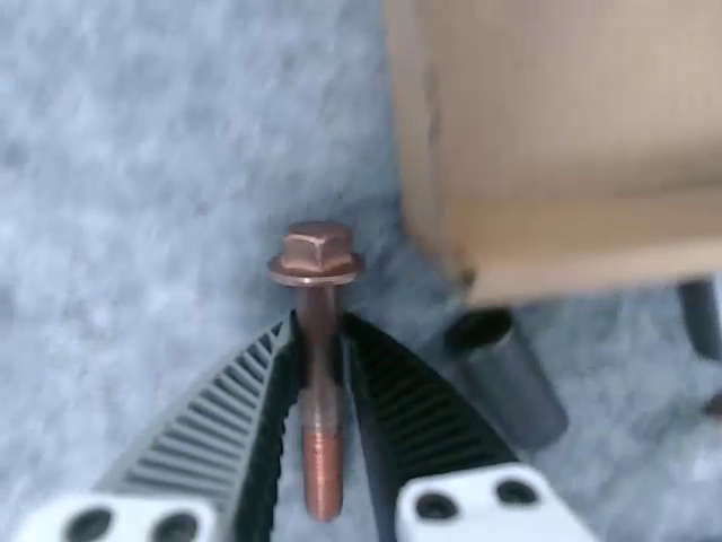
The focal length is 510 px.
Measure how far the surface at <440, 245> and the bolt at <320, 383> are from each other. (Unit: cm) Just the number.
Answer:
4.4
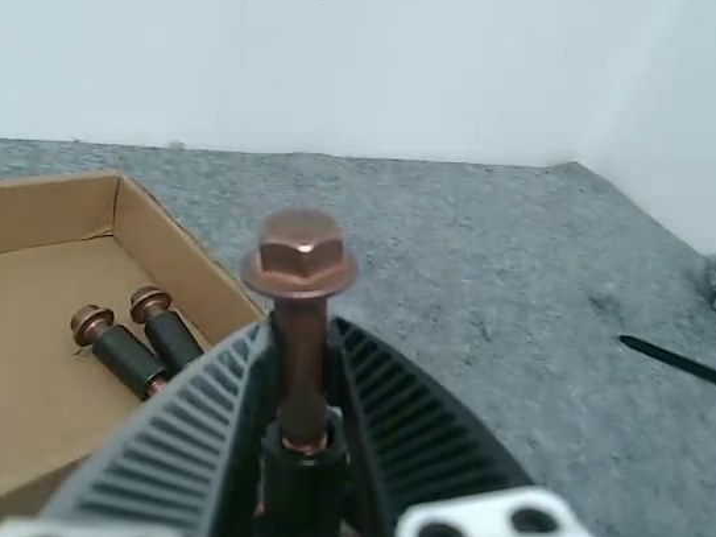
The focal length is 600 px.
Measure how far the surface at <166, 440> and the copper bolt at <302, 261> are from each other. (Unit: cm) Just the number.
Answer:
3.6
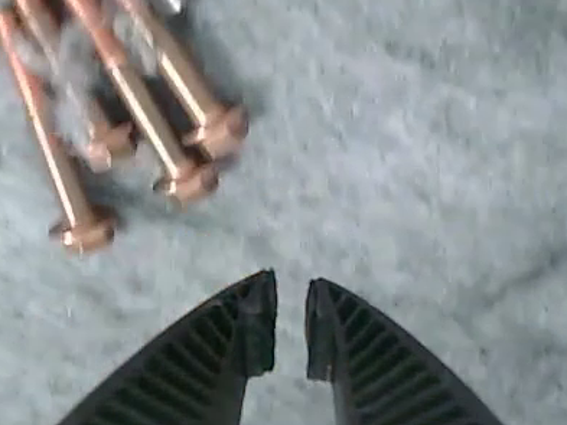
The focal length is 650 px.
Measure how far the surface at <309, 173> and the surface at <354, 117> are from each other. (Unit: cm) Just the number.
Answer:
2.4
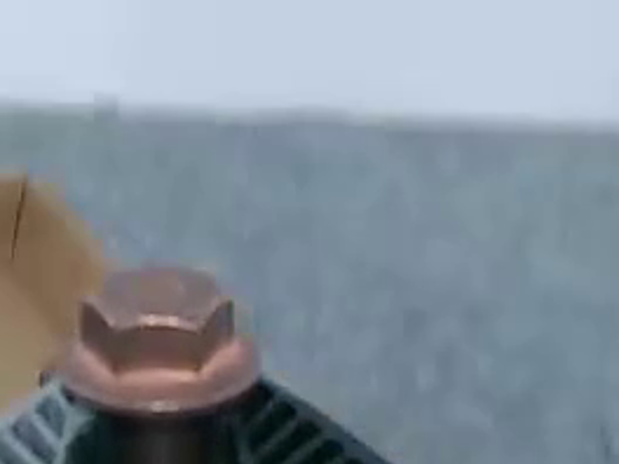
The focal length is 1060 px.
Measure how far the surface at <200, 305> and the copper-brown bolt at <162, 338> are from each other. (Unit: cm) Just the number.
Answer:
0.6
